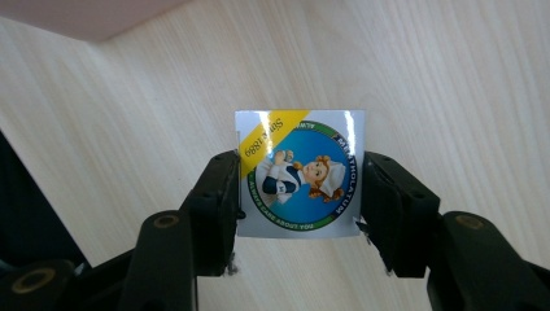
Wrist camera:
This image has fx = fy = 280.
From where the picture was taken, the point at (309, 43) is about 0.20 metres away.
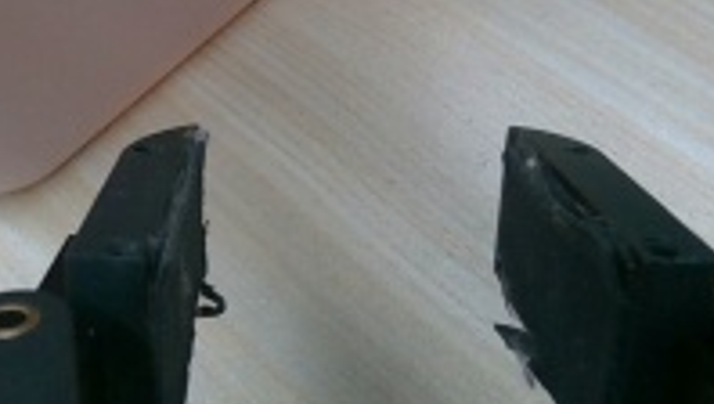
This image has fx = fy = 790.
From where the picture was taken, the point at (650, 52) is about 0.16 metres away.
